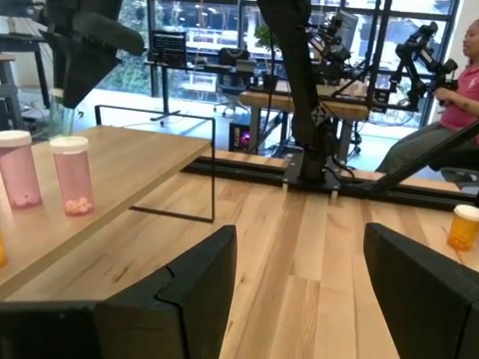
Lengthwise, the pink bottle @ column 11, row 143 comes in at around 0.066 metres.
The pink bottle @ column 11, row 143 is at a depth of 0.252 metres.
